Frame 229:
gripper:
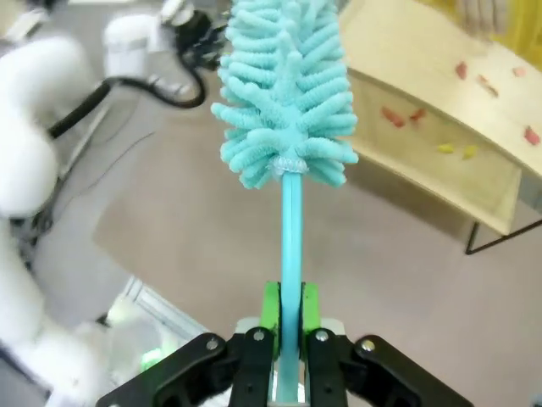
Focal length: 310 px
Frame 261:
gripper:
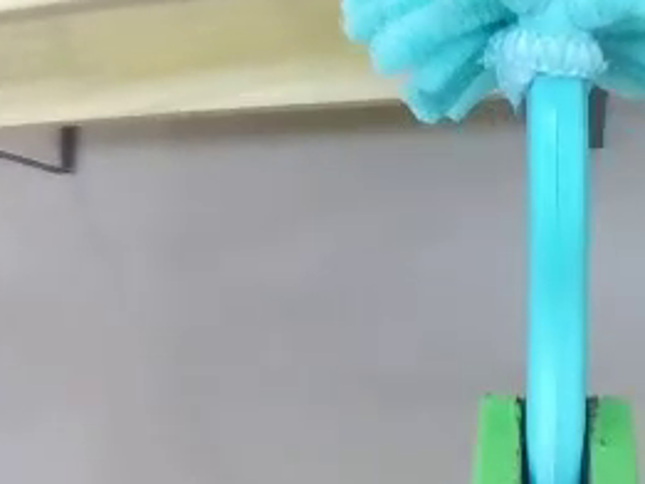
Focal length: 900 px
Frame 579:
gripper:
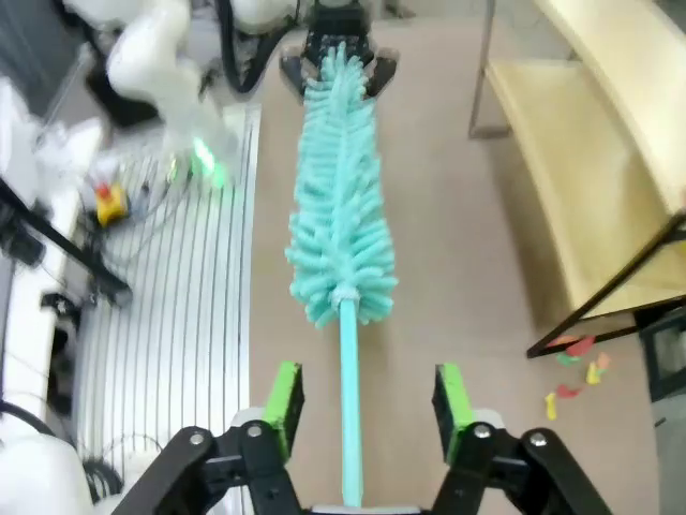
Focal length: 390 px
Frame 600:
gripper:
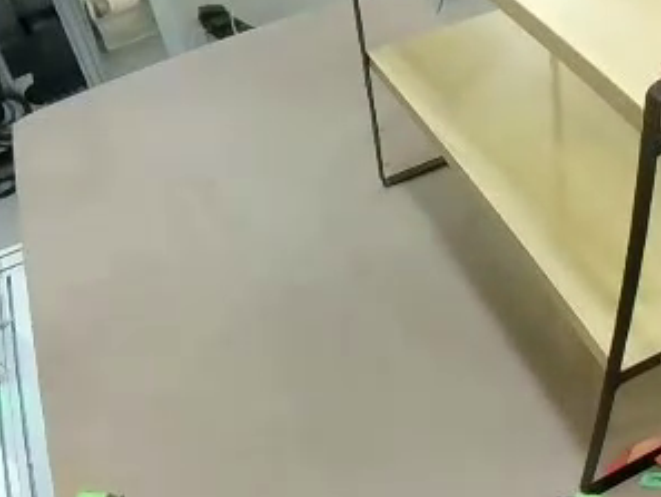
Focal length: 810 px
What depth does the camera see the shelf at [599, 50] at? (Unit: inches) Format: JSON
{"value_in": 14.6}
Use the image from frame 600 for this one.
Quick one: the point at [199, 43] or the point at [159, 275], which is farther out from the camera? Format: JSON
{"value": "point at [199, 43]"}
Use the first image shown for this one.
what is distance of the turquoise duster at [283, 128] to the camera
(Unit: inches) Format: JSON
{"value_in": 5.0}
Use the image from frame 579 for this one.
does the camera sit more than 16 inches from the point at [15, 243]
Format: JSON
{"value": true}
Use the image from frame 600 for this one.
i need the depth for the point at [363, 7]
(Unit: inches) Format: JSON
{"value_in": 43.3}
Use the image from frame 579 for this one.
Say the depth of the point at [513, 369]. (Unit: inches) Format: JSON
{"value_in": 19.0}
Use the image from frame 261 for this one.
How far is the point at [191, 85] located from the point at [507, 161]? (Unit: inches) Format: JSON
{"value_in": 9.0}
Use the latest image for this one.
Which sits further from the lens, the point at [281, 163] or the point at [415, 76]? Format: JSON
{"value": "point at [281, 163]"}
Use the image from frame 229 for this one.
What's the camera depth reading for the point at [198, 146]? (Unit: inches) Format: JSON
{"value_in": 27.9}
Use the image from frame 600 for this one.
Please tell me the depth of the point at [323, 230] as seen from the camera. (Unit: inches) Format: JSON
{"value_in": 31.7}
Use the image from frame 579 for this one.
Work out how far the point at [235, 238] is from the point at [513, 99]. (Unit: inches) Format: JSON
{"value_in": 23.6}
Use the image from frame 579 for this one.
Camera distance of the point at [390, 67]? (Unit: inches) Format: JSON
{"value_in": 15.0}
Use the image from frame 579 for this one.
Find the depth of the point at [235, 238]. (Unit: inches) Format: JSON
{"value_in": 31.7}
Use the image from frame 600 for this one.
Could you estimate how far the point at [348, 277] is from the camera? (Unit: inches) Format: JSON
{"value_in": 29.8}
